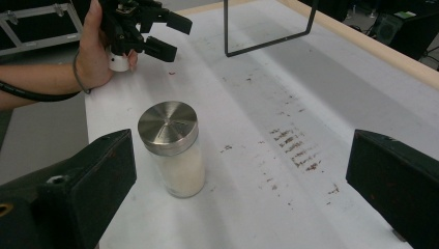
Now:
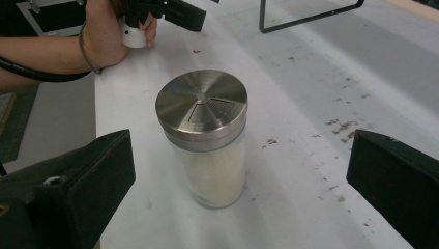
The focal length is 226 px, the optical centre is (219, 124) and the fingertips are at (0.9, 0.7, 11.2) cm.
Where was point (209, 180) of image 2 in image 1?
[176, 176]
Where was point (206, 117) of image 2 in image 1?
[171, 134]
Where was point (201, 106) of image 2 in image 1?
[167, 127]
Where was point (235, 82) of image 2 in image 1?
[189, 109]
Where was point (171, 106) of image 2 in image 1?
[147, 126]
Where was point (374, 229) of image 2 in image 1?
[294, 207]
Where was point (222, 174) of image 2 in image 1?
[184, 171]
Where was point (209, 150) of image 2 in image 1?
[174, 155]
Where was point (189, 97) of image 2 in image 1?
[159, 121]
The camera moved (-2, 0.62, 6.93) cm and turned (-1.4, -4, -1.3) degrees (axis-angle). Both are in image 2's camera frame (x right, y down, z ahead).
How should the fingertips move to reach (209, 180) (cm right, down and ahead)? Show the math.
Match in image 1: (176, 176)
Lens distortion: small
Without the rotation = (176, 176) rotated by (1.4, 4, 1.3) degrees = (191, 169)
Parallax in x = 191 − 209 = -18 px
Pixels from centre = 191 − 219 = -28 px
Depth = (focal length × move right − pixels from centre × move ahead) / parallax = (226 × (-2) − (-28) × 6.93) / (-18) = (-452 − (-194.04)) / (-18) = -257.96 / (-18) = 14.3 cm
Right of the camera = (x − centre x) × depth / focal length = (209 − 219) × 14.3 / 226 = -0.6 cm
Down from the camera = (y − centre y) × depth / focal length = (180 − 124) × 14.3 / 226 = 3.5 cm
From the fingertips = (right, down, depth) − fingertips = (-0.6, 3.5, 14.3) − (0.9, 0.7, 11.2) = (-1.5, 2.8, 3.1) cm
If I closed now, would that point be between the fingertips? no
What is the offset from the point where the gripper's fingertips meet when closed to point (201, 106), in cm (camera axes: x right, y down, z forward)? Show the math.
Match in image 1: (167, 127)
Lens distortion: small
Without the rotation = (167, 127) rotated by (1.4, 4, 1.3) degrees = (183, 120)
Parallax in x = 183 − 201 = -18 px
Pixels from centre = 183 − 219 = -36 px
Depth = (focal length × move right − pixels from centre × move ahead) / parallax = (226 × (-2) − (-36) × 6.93) / (-18) = (-452 − (-249.48)) / (-18) = -202.52 / (-18) = 11.3 cm
Right of the camera = (x − centre x) × depth / focal length = (201 − 219) × 11.3 / 226 = -0.9 cm
Down from the camera = (y − centre y) × depth / focal length = (106 − 124) × 11.3 / 226 = -0.9 cm
From the fingertips = (right, down, depth) − fingertips = (-0.9, -0.9, 11.3) − (0.9, 0.7, 11.2) = (-1.8, -1.6, 0.1) cm
If I closed now, would that point be between the fingertips? maybe
